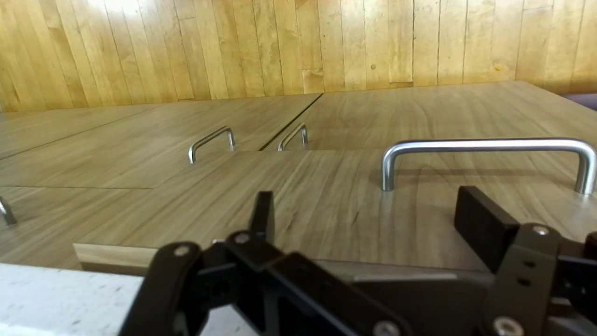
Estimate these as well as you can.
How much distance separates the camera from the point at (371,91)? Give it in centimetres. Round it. 80 centimetres
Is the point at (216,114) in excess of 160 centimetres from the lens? no
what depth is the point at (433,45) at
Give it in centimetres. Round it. 82 centimetres
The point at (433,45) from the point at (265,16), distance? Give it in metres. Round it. 0.43 metres
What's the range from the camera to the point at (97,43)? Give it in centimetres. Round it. 106 centimetres
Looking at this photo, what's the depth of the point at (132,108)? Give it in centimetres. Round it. 92 centimetres
